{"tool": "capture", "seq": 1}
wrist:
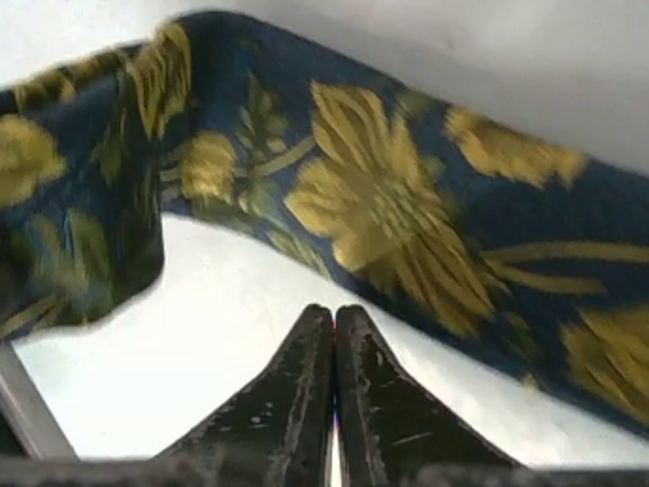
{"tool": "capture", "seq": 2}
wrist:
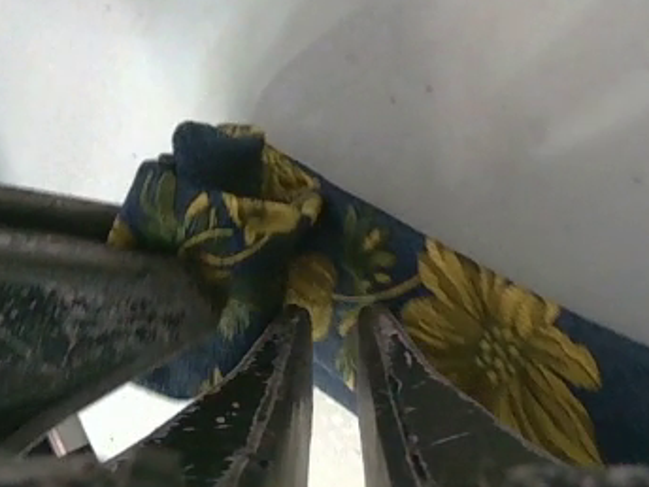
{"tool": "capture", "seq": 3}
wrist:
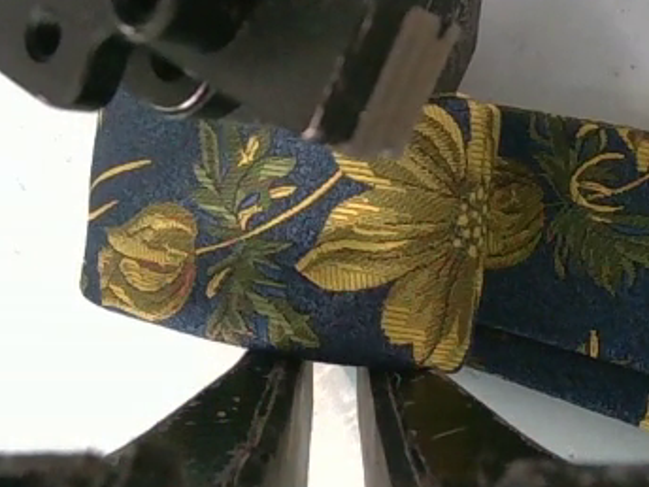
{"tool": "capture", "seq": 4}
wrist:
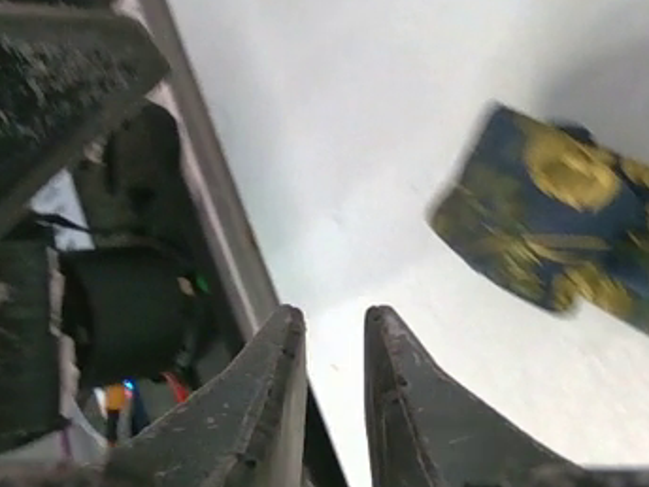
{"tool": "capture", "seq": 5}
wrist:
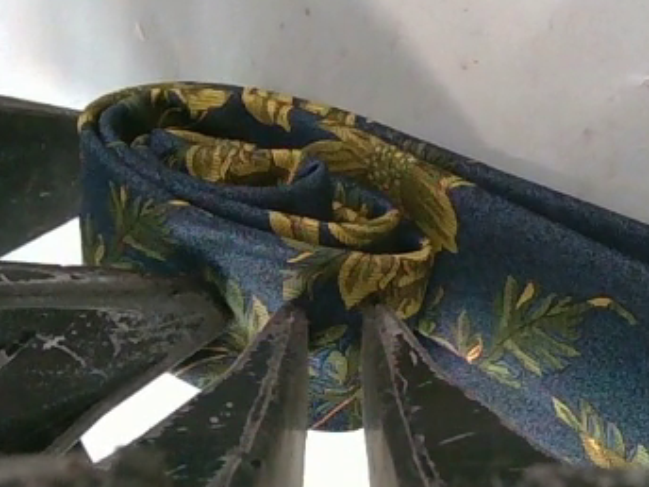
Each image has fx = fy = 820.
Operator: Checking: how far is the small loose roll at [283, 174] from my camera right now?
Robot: 15.9 cm
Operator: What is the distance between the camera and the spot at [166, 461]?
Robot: 8.1 cm
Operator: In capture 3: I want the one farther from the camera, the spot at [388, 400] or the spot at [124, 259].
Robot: the spot at [124, 259]
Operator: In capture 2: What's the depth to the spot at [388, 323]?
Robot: 13.0 cm
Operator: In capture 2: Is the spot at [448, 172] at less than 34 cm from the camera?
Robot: yep
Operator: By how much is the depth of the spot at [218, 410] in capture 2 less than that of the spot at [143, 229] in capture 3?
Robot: 2.5 cm
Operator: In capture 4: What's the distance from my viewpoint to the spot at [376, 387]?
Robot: 10.5 cm
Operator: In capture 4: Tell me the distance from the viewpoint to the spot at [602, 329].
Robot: 26.5 cm
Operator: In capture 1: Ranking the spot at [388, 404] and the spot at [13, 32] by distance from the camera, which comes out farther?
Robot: the spot at [13, 32]
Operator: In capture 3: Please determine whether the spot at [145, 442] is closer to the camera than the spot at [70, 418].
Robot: yep
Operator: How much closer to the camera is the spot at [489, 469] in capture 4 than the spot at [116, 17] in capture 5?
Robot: 13.8 cm
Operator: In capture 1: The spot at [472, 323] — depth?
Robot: 12.8 cm
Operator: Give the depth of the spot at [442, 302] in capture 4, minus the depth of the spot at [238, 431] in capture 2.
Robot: 21.4 cm
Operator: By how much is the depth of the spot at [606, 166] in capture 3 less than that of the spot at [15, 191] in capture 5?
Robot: 6.9 cm
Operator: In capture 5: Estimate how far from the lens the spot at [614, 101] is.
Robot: 13.4 cm
